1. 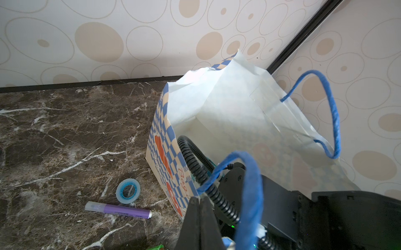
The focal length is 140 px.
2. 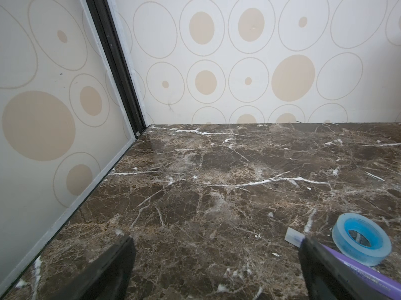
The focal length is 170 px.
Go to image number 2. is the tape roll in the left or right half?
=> right
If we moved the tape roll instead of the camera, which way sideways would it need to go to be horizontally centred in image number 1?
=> right
